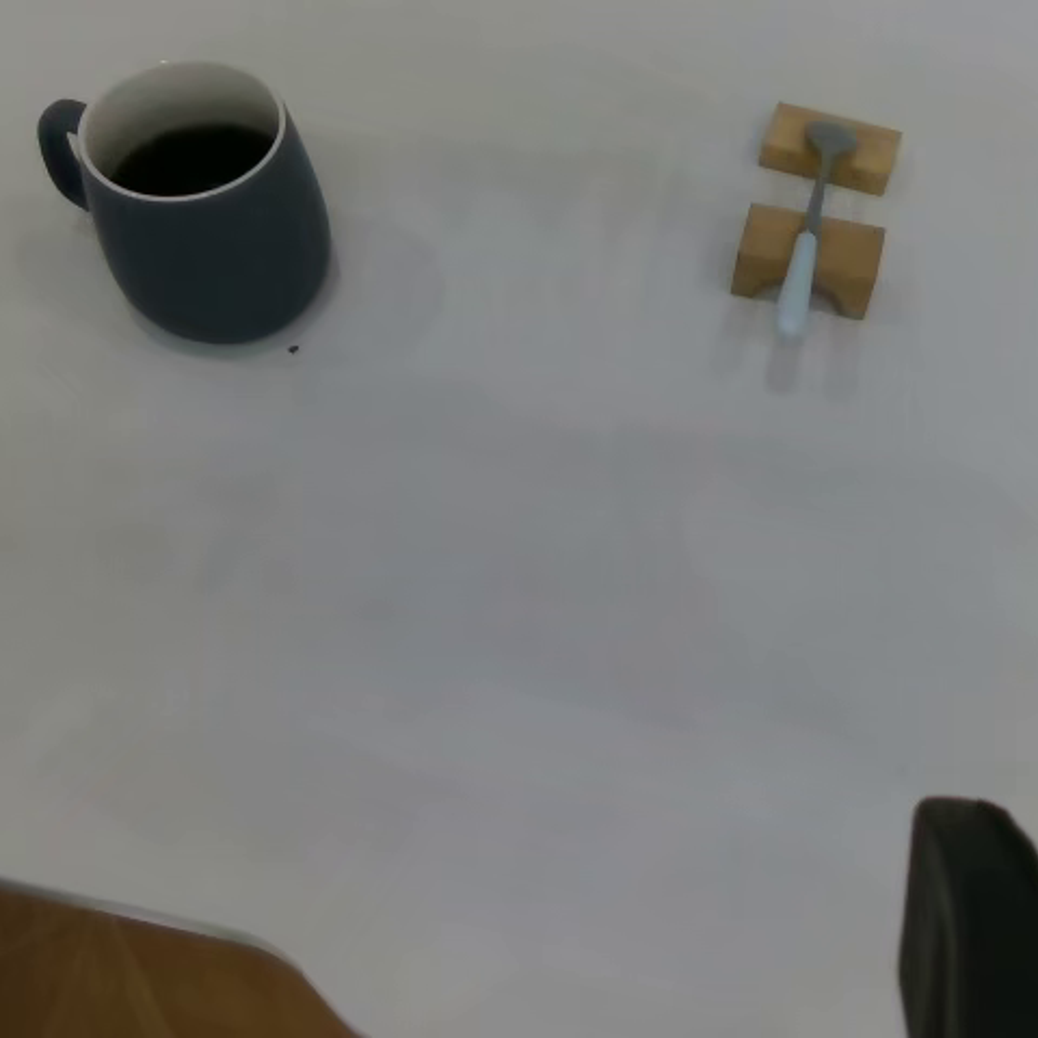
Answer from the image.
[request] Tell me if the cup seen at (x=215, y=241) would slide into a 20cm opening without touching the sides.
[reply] yes
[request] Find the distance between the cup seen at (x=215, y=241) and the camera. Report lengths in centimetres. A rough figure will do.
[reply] approx. 51cm
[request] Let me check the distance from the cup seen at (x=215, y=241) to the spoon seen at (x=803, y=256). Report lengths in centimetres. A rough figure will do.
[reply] approx. 24cm
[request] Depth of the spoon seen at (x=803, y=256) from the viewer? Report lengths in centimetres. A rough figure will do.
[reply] approx. 55cm
